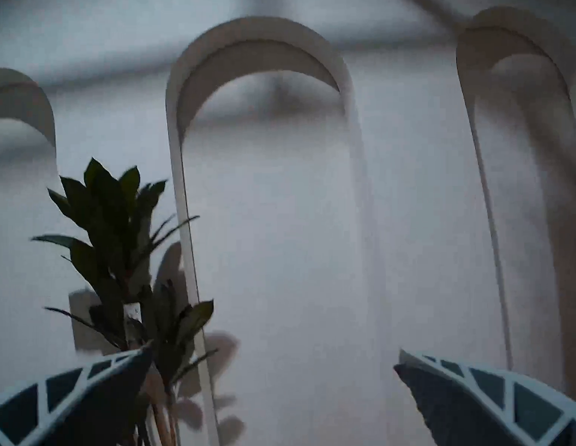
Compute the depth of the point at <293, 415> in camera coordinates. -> 5.2 ft.
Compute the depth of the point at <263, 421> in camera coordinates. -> 5.1 ft.
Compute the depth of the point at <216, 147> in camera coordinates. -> 5.6 ft.
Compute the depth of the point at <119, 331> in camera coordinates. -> 3.9 ft.
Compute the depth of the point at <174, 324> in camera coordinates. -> 4.4 ft.
